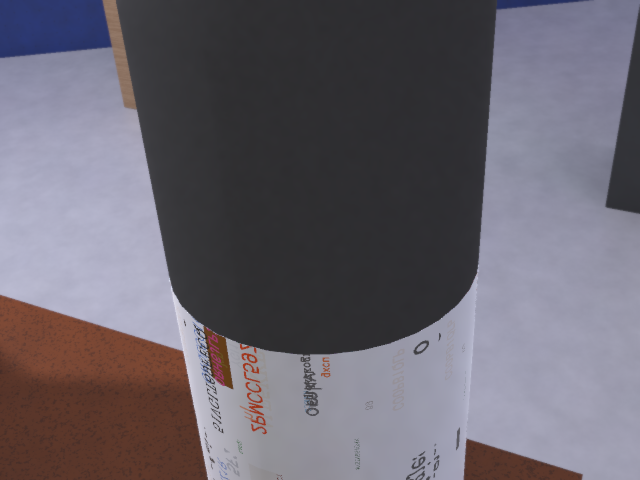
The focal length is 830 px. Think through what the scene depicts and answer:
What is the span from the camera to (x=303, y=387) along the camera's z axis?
20.7cm

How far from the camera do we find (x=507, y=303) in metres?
1.44

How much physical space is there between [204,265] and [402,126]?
0.06 m

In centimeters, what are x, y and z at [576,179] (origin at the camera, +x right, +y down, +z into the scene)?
(54.9, -13.0, 177.1)

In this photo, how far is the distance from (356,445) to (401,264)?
5.8 centimetres

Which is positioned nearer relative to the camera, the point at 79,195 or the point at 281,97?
the point at 281,97

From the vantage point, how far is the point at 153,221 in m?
1.72

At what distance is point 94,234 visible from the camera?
169.1cm

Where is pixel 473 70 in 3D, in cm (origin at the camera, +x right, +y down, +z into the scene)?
(3.3, -3.7, 17.9)

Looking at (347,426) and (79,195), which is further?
(79,195)

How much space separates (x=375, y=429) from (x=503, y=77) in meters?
2.12

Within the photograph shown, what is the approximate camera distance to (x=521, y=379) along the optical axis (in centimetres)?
128.9

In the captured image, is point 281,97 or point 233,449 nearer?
point 281,97

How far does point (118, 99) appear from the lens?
2232 mm

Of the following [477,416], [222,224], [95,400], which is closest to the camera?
[222,224]

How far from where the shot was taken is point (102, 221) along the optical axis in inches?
68.11

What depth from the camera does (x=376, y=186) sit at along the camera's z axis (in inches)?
6.95

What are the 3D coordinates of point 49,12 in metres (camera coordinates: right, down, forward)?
(-0.808, -0.680, 2.471)

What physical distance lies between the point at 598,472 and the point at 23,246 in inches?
45.54

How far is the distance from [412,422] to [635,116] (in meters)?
1.46

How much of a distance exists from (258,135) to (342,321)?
0.05m

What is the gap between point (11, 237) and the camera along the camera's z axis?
169.7 centimetres

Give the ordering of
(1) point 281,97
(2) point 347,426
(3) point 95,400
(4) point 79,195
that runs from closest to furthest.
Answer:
(1) point 281,97 < (2) point 347,426 < (3) point 95,400 < (4) point 79,195
